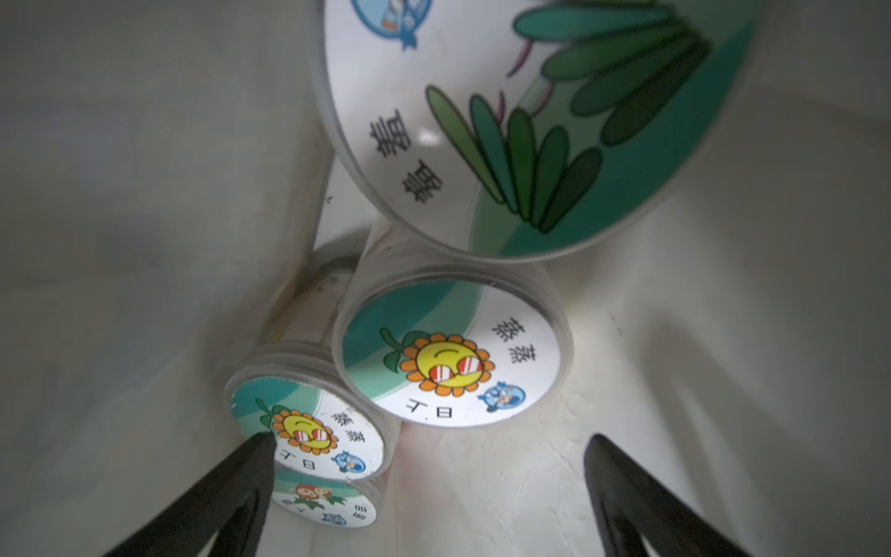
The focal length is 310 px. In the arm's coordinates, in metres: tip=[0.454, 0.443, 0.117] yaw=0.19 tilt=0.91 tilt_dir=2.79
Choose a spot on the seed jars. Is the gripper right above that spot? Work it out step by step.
Seed jars: at (450, 352)
Spot straight below the gripper: (502, 415)
Gap right in the picture ≈ -0.003 m
Gap up in the picture ≈ 0.026 m
Picture right, in the arm's axes = (cos(yaw), sin(yaw)) = (cos(0.19), sin(0.19)) = (0.982, 0.189)
Picture up, in the arm's axes = (-sin(yaw), cos(yaw)) = (-0.189, 0.982)
Move = gap right × picture right + gap up × picture up = -0.003 × (0.982, 0.189) + 0.026 × (-0.189, 0.982) = (-0.008, 0.025) m
Target = tip + move = (0.454, 0.443) + (-0.008, 0.025) = (0.446, 0.468) m
Length of the move = √((-0.008)² + 0.025²) = 0.026 m
Lined up (within 0.02 m)? 0.026 ≥ 0.02, so no
